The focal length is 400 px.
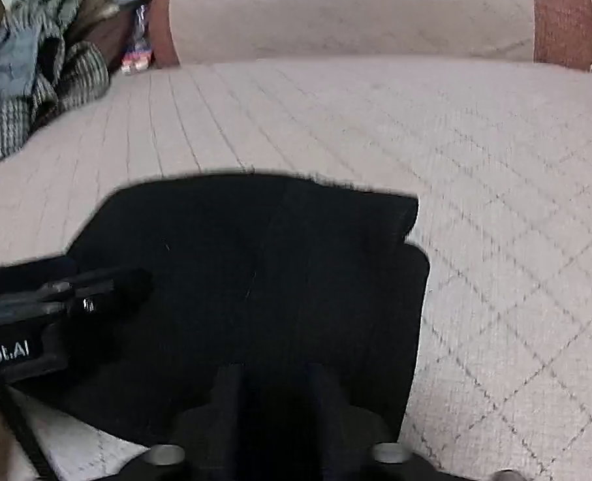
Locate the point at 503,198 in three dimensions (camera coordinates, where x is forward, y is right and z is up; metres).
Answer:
(0.240, 0.137, 0.030)

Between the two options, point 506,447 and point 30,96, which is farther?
point 30,96

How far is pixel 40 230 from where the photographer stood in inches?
12.43

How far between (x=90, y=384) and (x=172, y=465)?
98mm

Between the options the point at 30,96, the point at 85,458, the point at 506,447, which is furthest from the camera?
the point at 30,96

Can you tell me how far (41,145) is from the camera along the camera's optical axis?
1.657 ft

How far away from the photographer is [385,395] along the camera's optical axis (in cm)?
13.5

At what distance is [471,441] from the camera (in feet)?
0.435

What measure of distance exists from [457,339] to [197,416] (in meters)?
0.129

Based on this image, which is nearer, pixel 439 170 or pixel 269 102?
pixel 439 170

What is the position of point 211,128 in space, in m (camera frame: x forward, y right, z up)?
(0.395, -0.085, 0.116)

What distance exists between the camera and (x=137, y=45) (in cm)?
72.6

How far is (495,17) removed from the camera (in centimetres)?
43.9

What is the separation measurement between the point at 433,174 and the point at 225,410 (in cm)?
23.1

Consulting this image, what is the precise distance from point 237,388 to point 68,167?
418 millimetres

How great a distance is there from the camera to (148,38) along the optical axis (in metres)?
0.709

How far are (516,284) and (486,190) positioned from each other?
0.278 feet

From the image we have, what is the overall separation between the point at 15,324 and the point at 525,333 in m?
0.205

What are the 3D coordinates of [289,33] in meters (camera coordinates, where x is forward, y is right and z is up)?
(0.577, -0.005, 0.329)

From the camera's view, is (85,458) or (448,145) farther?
(448,145)

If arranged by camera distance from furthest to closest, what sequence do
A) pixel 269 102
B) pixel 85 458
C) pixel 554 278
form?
pixel 269 102
pixel 554 278
pixel 85 458

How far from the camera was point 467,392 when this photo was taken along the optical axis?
15.0cm

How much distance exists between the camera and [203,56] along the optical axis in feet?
2.160
